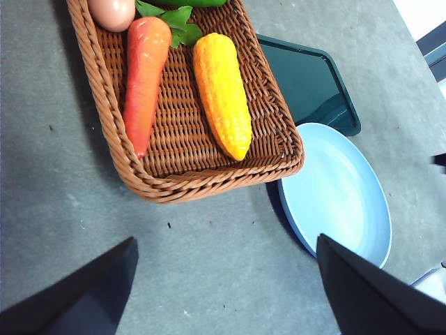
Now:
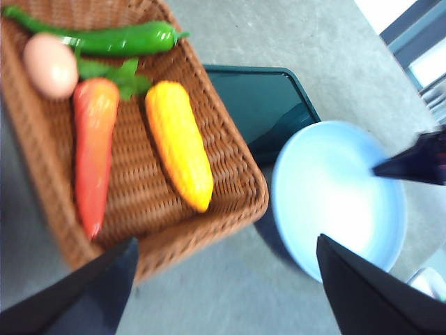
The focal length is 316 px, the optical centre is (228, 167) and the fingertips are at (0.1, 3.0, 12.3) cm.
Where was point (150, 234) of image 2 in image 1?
[186, 174]
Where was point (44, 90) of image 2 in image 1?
[103, 18]
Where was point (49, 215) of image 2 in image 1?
[104, 122]
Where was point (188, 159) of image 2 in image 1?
[231, 108]
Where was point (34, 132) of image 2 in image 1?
[94, 49]
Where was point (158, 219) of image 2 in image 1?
[194, 163]
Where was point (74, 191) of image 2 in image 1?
[122, 116]
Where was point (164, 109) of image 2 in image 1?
[212, 57]
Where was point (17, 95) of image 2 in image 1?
[82, 12]
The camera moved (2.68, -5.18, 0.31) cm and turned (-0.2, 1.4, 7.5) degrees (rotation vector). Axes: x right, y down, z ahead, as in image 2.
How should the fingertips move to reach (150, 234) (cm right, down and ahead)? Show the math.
Same point in image 1: (186, 174)
Lens distortion: small
With the camera's turn undone = (186, 174) rotated by (0.2, -1.4, -7.5) degrees = (179, 179)
Disparity in y = 179 - 234 = -55 px
Pixels from centre = 179 - 167 = 12 px
Depth = (focal length * move down - pixels from centre * move ahead) / disparity = (316 * (-5.18) - 12 * 0.31) / (-55) = (-1636.88 - 3.72) / (-55) = -1640.6 / (-55) = 29.8 cm
Right of the camera = (x - centre x) * depth / focal length = (150 - 228) * 29.8 / 316 = -7.4 cm
Down from the camera = (y - centre y) * depth / focal length = (234 - 167) * 29.8 / 316 = 6.3 cm
Offset = (right, down, depth) - fingertips = (-7.4, 6.3, 29.8) - (0.1, 3.0, 12.3) = (-7.5, 3.3, 17.5) cm
Between the fingers? no
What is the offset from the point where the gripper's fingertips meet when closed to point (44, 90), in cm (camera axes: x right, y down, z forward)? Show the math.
Same point in image 1: (103, 18)
Lens distortion: small
With the camera's turn undone = (103, 18) rotated by (0.2, -1.4, -7.5) degrees = (75, 33)
Disparity in y = 33 - 90 = -57 px
Pixels from centre = 33 - 167 = -134 px
Depth = (focal length * move down - pixels from centre * move ahead) / disparity = (316 * (-5.18) - (-134) * 0.31) / (-57) = (-1636.88 - (-41.54)) / (-57) = -1595.34 / (-57) = 28.0 cm
Right of the camera: about -16.1 cm
Down from the camera: about -6.8 cm
Offset = (right, down, depth) - fingertips = (-16.1, -6.8, 28.0) - (0.1, 3.0, 12.3) = (-16.2, -9.8, 15.7) cm
Between the fingers? no
